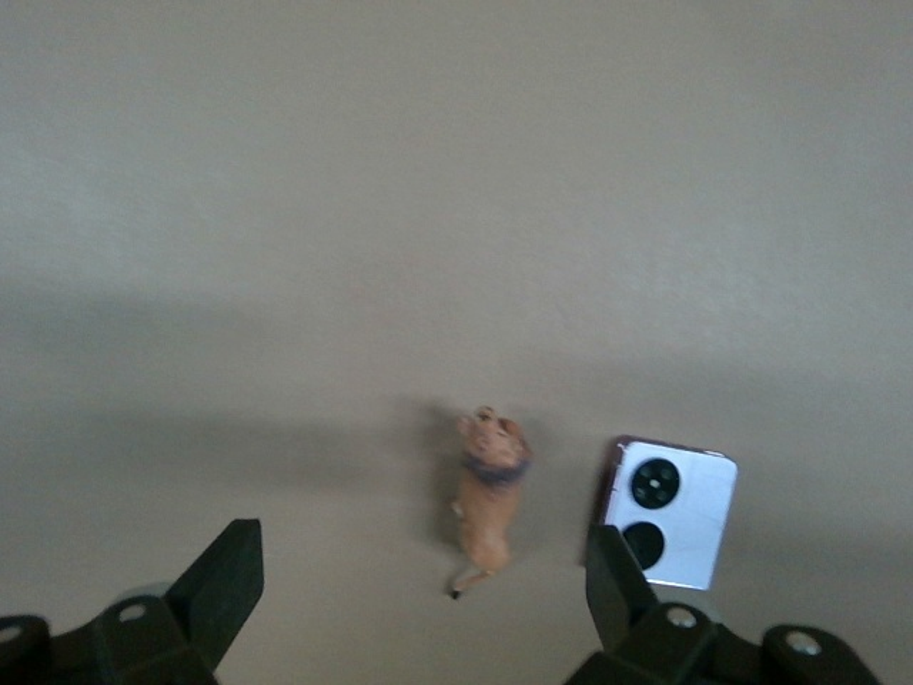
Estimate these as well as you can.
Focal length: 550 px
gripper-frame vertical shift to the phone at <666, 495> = 0.039 meters down
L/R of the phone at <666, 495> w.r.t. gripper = right
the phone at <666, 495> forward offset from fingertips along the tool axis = 0.160 meters
